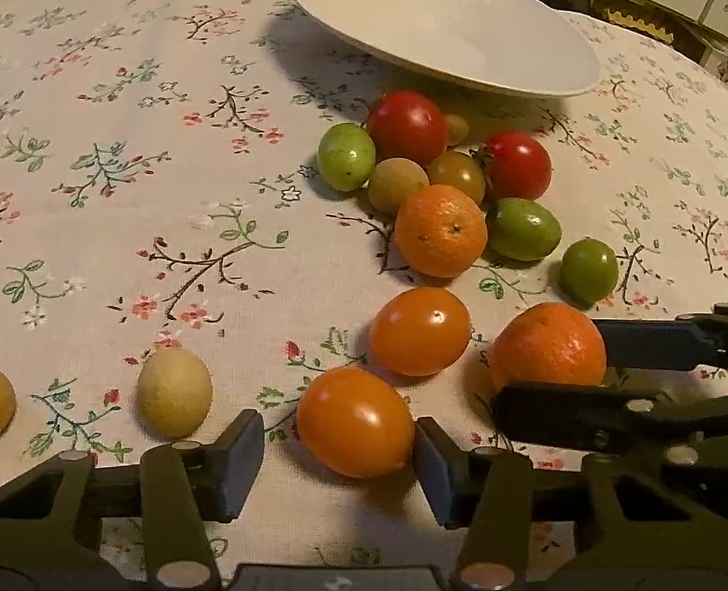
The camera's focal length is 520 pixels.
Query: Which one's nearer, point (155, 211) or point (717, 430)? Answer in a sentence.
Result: Of point (155, 211) and point (717, 430), the lower depth value goes to point (717, 430).
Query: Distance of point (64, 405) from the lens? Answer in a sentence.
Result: Relative to the camera, point (64, 405) sits at a depth of 6.0in.
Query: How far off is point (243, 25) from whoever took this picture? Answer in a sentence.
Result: As far as I can tell, point (243, 25) is 12.4in from the camera.
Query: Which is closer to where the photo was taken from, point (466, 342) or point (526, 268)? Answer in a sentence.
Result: Looking at point (466, 342) and point (526, 268), the camera sits closer to point (466, 342).
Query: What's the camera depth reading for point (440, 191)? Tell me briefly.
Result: From the viewpoint of this photo, point (440, 191) is 7.8in away.
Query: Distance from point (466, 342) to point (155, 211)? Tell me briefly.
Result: Point (466, 342) lies at a distance from point (155, 211) of about 5.5in.
